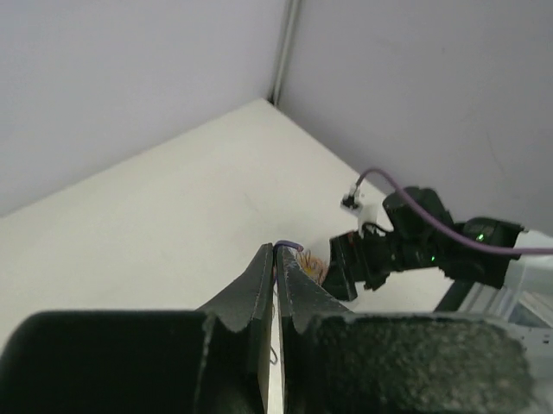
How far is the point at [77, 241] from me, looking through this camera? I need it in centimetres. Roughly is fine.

Depth: 64 centimetres.

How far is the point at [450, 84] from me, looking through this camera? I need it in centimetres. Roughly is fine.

Depth: 67 centimetres.

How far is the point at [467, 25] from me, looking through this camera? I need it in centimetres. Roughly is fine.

Depth: 60 centimetres.

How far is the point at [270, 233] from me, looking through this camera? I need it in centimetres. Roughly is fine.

Depth: 73 centimetres.

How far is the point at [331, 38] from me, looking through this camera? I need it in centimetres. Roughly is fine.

Depth: 80 centimetres.

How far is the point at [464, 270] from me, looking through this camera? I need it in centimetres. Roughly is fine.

Depth: 42 centimetres.

